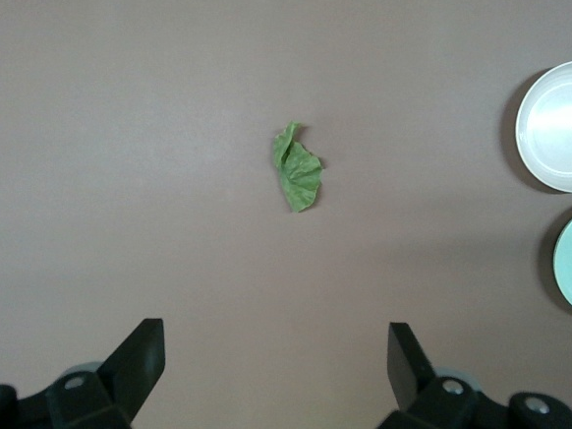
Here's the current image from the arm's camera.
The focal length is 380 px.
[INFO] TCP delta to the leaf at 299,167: 0.7cm to the right; 7.0cm up; 44.4cm forward.
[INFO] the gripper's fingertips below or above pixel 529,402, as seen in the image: Above.
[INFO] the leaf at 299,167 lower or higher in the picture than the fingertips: Higher.
